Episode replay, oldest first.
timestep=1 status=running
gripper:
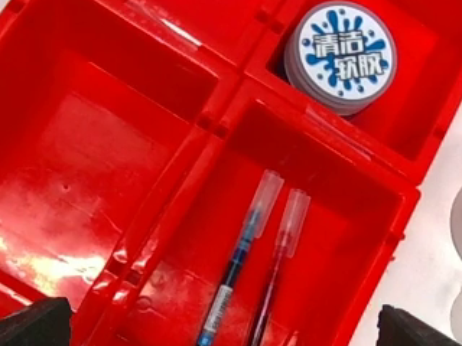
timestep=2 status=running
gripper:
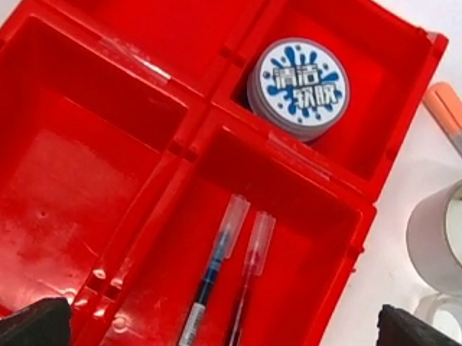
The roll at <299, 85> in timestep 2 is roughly 2.5 inches across.
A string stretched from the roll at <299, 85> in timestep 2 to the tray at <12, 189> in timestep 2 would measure 7.7 inches.
